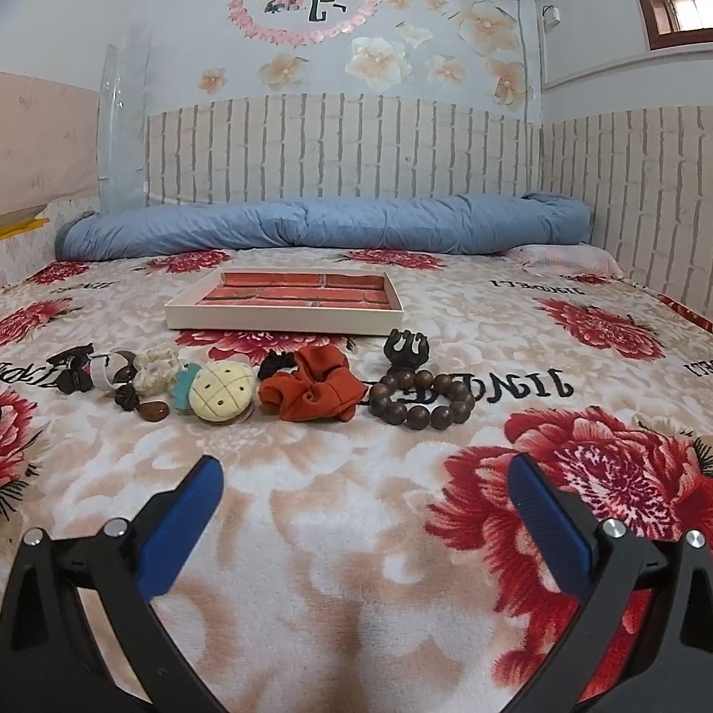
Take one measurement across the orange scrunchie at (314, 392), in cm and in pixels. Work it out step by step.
Actual size ≈ 7.1 cm
Opposite edges: (283, 420), (348, 363)
Size in pixels = √((348 − 283)² + (420 − 363)²) = 86 px
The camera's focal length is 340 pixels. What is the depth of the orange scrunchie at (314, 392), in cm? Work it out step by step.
Depth = focal length × actual size / size in pixels = 340 × 7.1 / 86 = 28.1 cm
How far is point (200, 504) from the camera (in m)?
0.089
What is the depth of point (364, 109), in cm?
117.9
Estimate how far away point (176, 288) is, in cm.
61.7
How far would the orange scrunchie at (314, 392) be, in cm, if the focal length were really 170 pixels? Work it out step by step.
Depth = focal length × actual size / size in pixels = 170 × 7.1 / 86 = 14.0 cm
